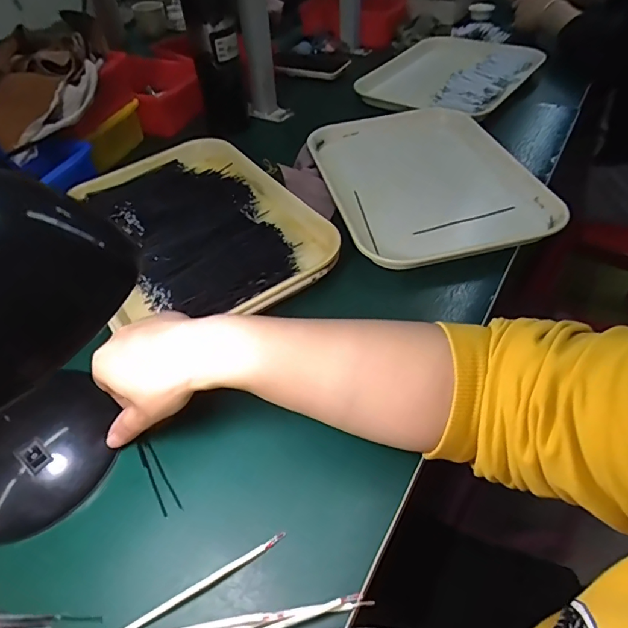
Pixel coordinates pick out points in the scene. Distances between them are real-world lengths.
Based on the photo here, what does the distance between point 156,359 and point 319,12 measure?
101.4 centimetres

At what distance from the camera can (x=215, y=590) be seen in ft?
0.935

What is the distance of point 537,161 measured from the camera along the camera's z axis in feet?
2.022

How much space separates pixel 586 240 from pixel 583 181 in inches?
9.09

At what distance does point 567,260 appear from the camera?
1309 mm

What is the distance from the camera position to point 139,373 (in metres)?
0.303

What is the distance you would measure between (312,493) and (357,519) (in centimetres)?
3.3

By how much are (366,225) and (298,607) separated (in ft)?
1.241

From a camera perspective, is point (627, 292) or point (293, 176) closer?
point (293, 176)

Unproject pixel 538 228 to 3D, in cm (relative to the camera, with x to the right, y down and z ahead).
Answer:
(23.4, -8.9, 49.7)

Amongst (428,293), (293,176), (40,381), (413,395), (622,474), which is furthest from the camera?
(293,176)

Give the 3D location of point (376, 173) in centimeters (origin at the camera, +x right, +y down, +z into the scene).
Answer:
(8.6, -19.2, 65.4)

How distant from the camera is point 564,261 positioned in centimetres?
131.8

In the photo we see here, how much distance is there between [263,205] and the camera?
1.827ft

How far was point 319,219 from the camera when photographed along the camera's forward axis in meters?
0.495

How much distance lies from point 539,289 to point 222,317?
1392 millimetres

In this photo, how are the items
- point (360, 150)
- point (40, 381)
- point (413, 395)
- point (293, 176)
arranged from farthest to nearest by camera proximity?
point (360, 150)
point (293, 176)
point (413, 395)
point (40, 381)

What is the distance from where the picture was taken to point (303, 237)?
51.3cm

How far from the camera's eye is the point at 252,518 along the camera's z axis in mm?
313

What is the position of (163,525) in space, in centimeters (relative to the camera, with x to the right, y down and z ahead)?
(-10.0, 14.1, 31.6)

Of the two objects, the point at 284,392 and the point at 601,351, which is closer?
the point at 601,351

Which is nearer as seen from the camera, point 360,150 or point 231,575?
point 231,575

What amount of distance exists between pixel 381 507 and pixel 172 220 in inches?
14.12
